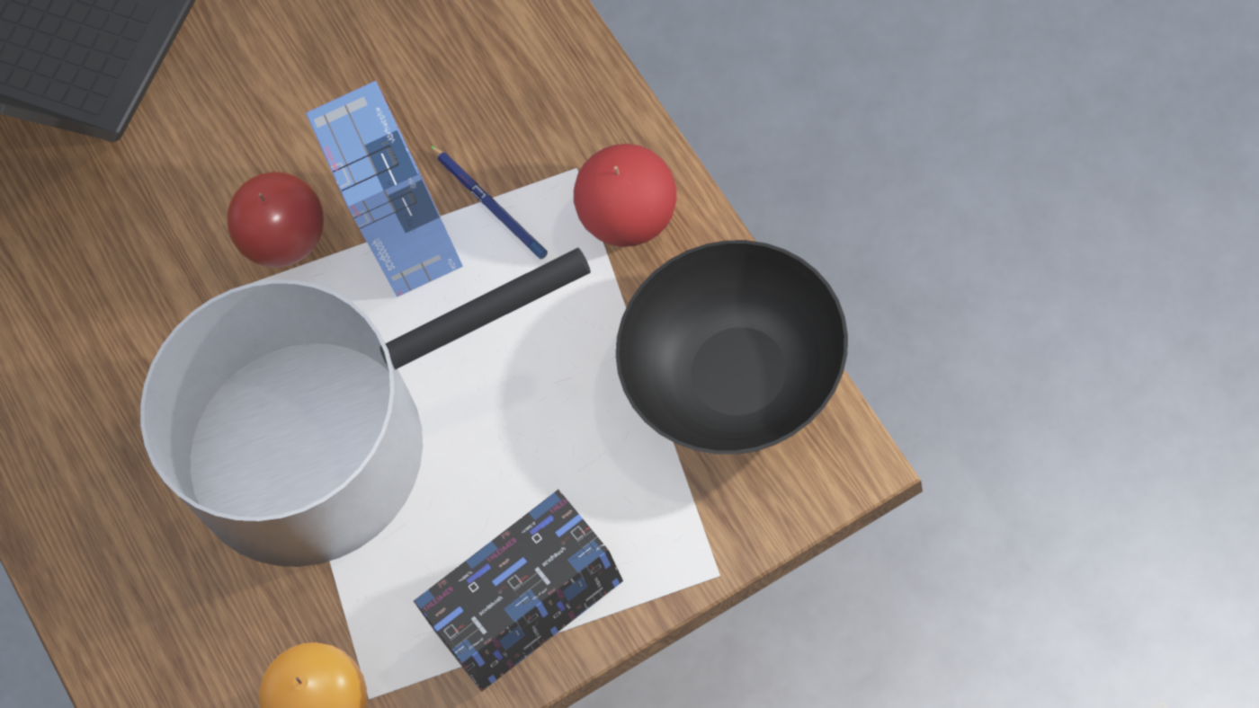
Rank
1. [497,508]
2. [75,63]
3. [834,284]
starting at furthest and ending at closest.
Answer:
1. [834,284]
2. [75,63]
3. [497,508]

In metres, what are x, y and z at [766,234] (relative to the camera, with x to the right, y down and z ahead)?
(0.156, -0.136, 3.119)

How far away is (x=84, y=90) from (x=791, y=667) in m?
1.014

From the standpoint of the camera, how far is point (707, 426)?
2153 millimetres

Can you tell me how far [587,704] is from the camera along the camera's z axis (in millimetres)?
2928

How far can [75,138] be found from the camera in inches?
92.77

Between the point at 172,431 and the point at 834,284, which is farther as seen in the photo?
the point at 834,284

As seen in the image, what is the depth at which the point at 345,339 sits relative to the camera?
2213 millimetres

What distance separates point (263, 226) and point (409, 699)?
40.4cm

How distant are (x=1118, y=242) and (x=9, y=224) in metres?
1.289

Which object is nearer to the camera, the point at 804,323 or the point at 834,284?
the point at 804,323

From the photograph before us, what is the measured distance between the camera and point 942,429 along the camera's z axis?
299.3 centimetres

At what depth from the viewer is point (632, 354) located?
215.6 cm

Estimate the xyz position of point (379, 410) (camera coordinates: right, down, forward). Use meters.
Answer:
(-0.201, 0.045, 2.205)

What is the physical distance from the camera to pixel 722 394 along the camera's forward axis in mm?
2167

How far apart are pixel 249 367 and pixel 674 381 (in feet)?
1.155

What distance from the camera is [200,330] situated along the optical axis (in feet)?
7.082
